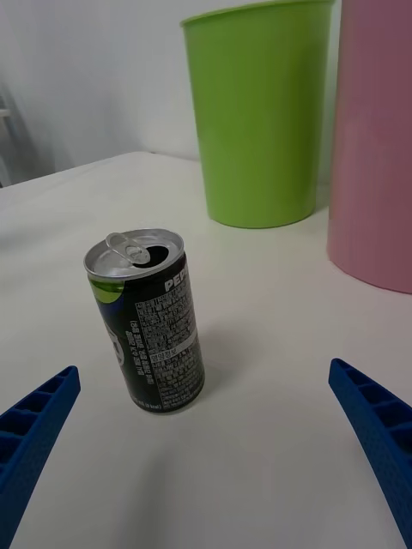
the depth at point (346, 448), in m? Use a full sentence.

From the viewpoint of this photo, point (346, 448) is 0.180 m away.

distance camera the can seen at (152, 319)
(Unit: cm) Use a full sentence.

The can seen at (152, 319) sits 16.9 cm from the camera.

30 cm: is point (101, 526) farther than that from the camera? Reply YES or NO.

NO.

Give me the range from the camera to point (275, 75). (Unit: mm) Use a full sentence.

From the lens, point (275, 75) is about 330 mm away.

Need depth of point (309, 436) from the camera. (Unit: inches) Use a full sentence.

In camera coordinates, point (309, 436) has a depth of 7.4 in.

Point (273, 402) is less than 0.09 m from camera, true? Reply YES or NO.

NO.

